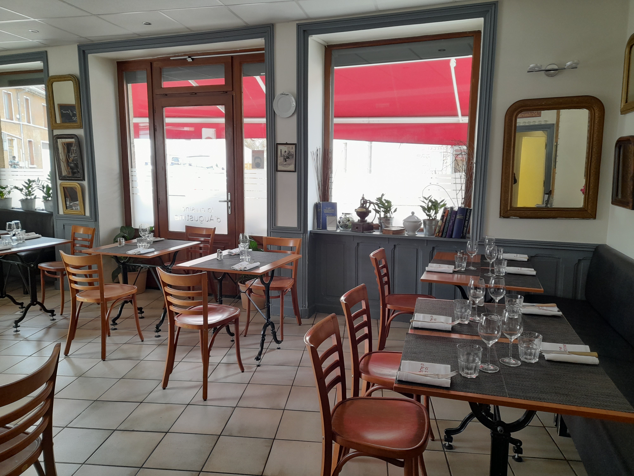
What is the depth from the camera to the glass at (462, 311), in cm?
214.3
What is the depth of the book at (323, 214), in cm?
459.6
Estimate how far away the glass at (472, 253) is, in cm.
324.3
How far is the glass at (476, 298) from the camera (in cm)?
217.8
